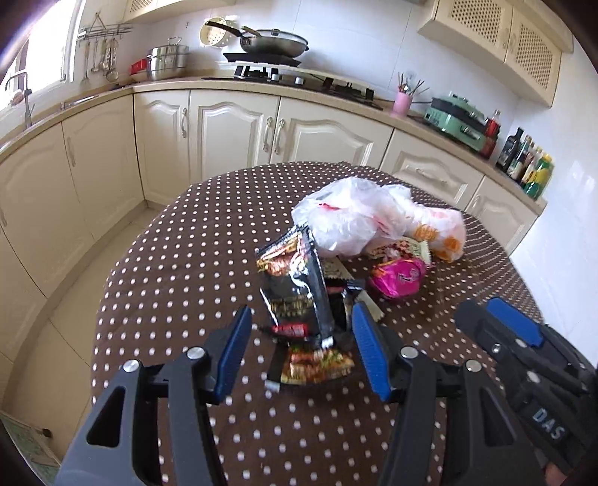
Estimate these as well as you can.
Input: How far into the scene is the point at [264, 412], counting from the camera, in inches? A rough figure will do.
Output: 4 in
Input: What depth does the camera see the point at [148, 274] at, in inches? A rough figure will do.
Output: 6 in
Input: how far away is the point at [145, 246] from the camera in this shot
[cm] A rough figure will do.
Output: 17 cm
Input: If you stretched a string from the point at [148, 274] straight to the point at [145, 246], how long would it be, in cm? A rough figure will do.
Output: 3 cm
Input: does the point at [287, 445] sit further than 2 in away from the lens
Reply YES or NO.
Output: YES
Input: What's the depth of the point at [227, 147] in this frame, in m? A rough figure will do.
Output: 0.86 m
